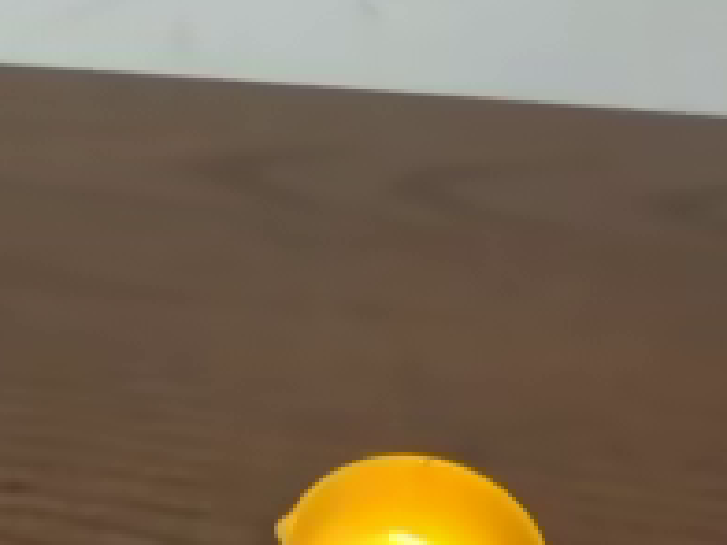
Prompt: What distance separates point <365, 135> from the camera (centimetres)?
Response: About 57.1 centimetres.

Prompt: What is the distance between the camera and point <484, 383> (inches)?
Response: About 16.3 inches.

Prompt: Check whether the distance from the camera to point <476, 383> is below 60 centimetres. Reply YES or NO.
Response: YES.

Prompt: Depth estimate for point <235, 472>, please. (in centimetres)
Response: About 36.0 centimetres.

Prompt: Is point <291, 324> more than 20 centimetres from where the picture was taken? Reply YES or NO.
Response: YES.

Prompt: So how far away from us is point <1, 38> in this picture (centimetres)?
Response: About 58.7 centimetres.

